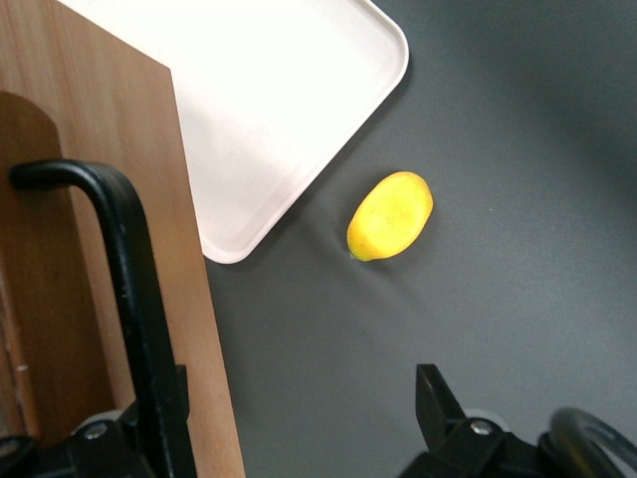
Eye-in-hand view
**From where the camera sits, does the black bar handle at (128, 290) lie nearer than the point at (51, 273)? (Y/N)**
Y

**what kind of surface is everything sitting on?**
plain dark grey surface

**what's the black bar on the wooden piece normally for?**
gripping to pull or lift

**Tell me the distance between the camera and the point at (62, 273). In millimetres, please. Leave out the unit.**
128

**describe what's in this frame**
A yellow lemon lies on a grey surface near a white tray with rounded corners, with a wooden piece and a black bar handle at left and black gripper parts along the bottom edge.

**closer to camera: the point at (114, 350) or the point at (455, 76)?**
point at (114, 350)

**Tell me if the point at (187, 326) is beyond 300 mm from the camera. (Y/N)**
N

